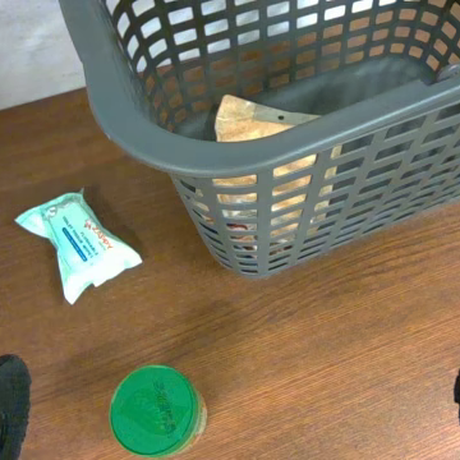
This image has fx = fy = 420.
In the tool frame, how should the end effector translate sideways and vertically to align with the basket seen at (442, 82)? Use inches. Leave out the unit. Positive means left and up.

(-4, 2)

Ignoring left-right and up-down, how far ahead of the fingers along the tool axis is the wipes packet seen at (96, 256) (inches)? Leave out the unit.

12

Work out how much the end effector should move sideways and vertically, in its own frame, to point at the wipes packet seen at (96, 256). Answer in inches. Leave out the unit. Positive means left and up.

(7, -6)

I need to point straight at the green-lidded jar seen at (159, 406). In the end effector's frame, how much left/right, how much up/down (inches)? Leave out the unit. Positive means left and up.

(3, -7)

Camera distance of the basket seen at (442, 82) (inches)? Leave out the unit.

8

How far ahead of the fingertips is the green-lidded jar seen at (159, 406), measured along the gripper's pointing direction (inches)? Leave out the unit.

6

